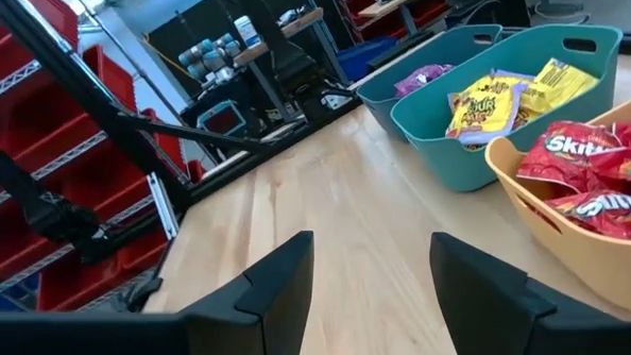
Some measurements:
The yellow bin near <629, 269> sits 143 millimeters from the gripper's fingertips.
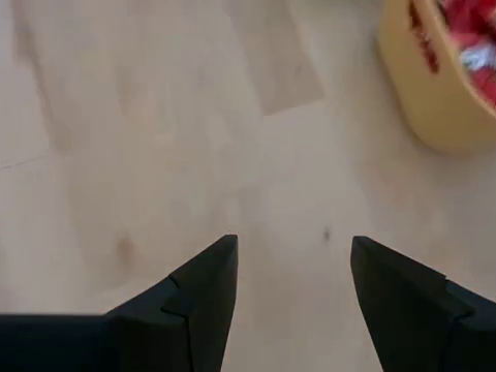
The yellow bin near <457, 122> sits 138 millimeters from the gripper's fingertips.
